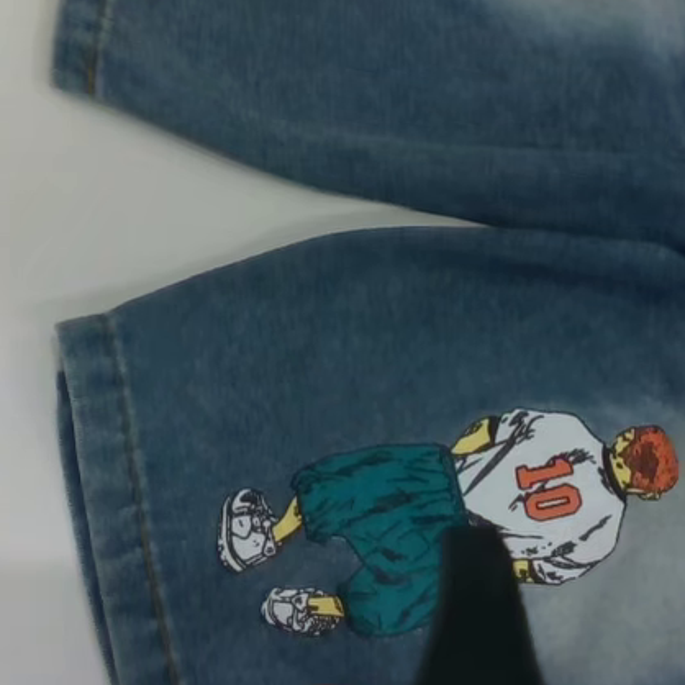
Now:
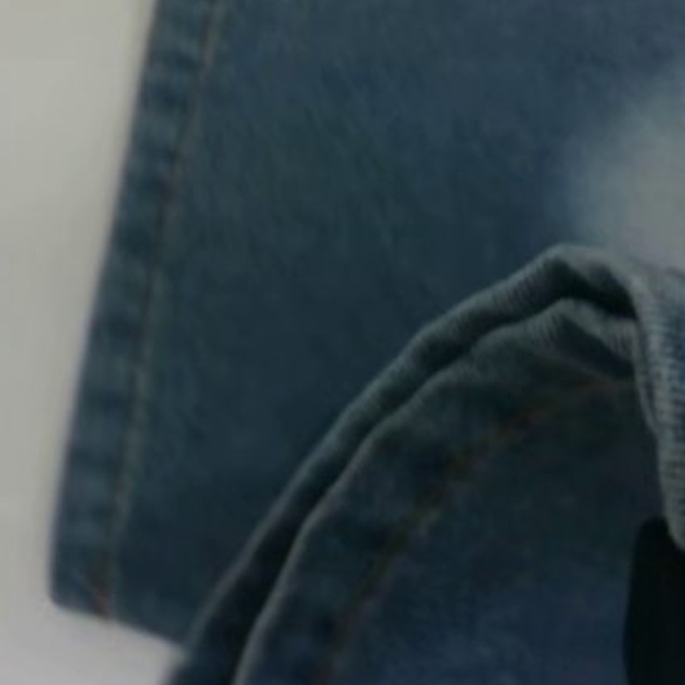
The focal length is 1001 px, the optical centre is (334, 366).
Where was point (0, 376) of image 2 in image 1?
out of view
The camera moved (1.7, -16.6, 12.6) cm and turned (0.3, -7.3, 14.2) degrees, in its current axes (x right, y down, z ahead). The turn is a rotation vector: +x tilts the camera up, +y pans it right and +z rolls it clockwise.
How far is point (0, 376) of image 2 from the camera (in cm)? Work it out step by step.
In image 1: out of view, so can't triangulate
Depth by eye ≈ 24.2 cm
